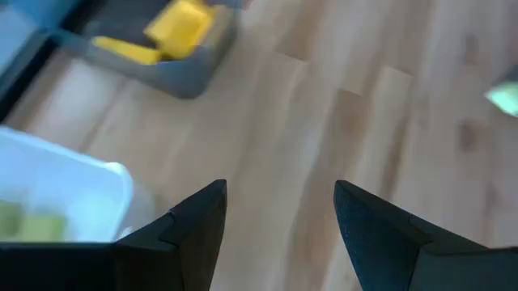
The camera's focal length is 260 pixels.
[INFO] in-plane offset from the tool axis to the yellow bar block at (x=146, y=56): left 13.2 centimetres, up 5.3 centimetres
[INFO] the white bin at (x=69, y=185) left/right from fingers: left 19.7 centimetres
